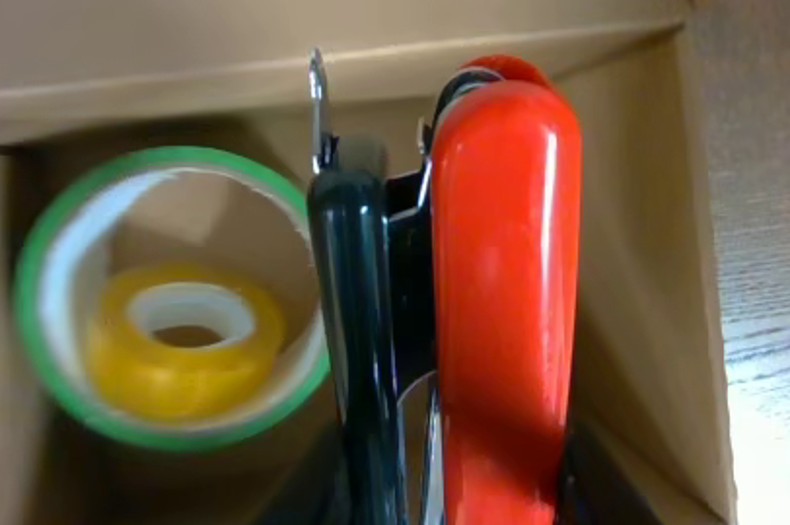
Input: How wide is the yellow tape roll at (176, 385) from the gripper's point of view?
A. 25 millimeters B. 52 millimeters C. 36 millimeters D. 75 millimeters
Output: B.
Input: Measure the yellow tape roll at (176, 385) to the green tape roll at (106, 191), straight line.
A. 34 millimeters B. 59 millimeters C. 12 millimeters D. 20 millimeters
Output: B.
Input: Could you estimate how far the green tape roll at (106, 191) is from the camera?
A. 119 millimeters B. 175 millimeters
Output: B.
